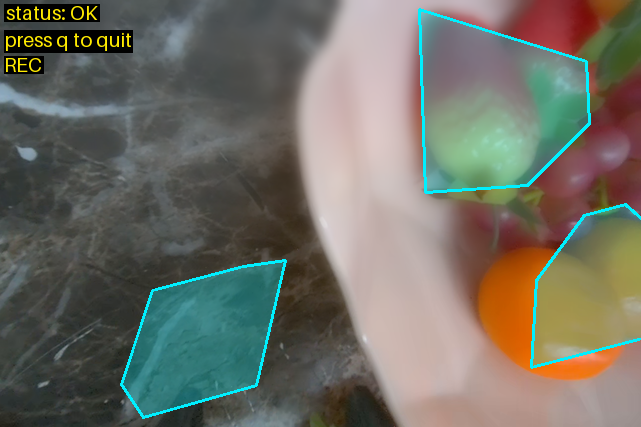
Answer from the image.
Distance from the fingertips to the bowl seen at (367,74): 94 mm.
